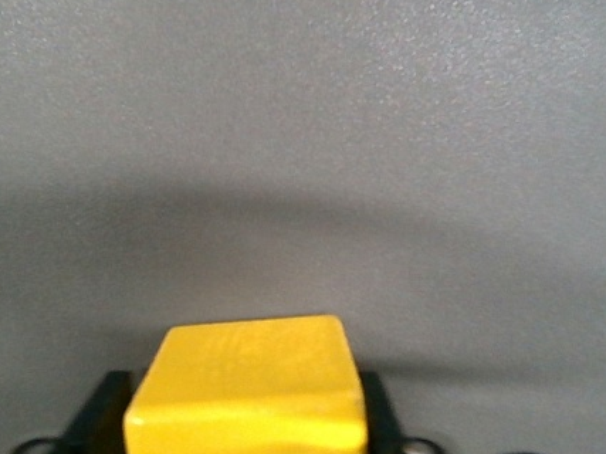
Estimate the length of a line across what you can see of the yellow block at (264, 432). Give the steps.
Physical span ≈ 5.0 cm
Edge pixels: (125, 436), (365, 430)
Span in the image = √((365 - 125)² + (436 - 430)²) = 240 px
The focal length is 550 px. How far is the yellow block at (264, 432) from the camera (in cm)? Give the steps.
Distance from the camera = focal length · physical span / span in the image = 550 · 5.0 / 240 = 11.5 cm
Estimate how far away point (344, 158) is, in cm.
15.4
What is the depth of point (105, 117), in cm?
15.2
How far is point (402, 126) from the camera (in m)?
0.153
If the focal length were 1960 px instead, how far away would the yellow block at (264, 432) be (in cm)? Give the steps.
Distance from the camera = focal length · physical span / span in the image = 1960 · 5.0 / 240 = 40.8 cm
